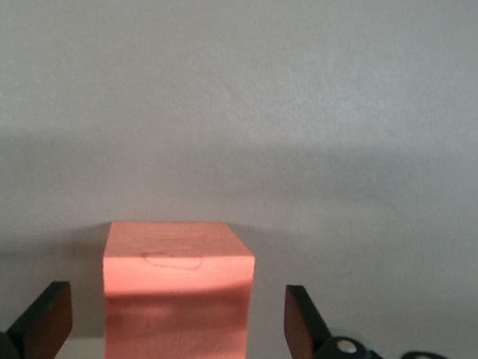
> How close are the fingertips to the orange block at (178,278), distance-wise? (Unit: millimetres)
28 mm.
